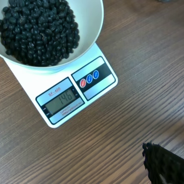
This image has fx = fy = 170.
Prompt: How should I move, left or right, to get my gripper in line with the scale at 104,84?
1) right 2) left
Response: 1) right

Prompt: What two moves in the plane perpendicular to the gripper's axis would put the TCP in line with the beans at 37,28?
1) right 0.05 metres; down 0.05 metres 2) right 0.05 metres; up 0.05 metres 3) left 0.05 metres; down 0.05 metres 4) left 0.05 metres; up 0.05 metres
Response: 4) left 0.05 metres; up 0.05 metres

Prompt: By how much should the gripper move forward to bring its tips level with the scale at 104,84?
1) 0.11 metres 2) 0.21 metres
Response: 2) 0.21 metres

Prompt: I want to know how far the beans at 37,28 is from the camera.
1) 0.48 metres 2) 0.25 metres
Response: 2) 0.25 metres

